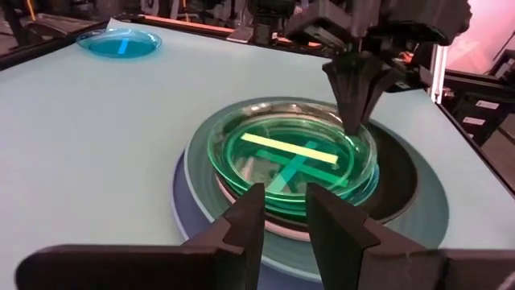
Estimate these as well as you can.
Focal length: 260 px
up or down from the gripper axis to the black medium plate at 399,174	down
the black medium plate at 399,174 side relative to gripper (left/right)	right
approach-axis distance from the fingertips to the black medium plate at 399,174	12cm
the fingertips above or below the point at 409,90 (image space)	below
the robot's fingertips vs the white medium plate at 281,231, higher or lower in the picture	higher
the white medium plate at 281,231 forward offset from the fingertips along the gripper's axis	6cm
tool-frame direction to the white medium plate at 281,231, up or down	down
